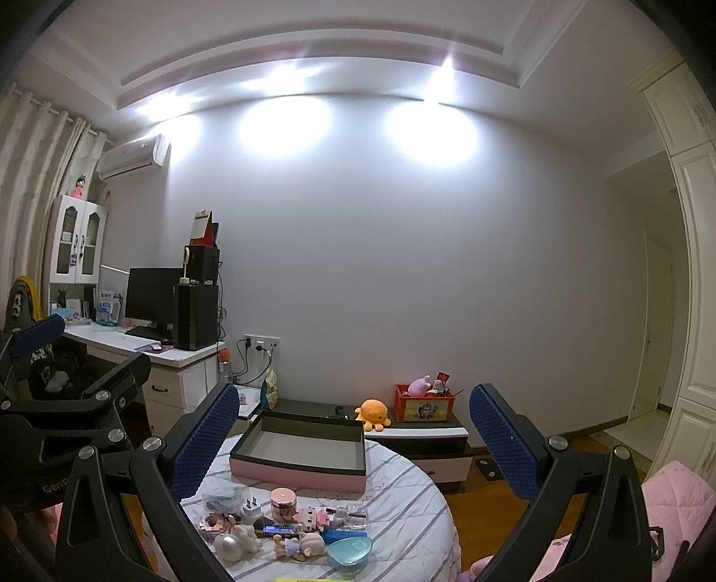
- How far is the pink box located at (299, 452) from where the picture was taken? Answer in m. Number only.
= 0.586
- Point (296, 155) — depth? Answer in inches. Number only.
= 63.0
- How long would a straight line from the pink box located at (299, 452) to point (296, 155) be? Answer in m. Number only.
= 1.704
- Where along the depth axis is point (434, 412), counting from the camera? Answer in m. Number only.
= 1.428
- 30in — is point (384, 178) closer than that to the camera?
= No
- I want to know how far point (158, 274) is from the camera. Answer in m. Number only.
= 1.469
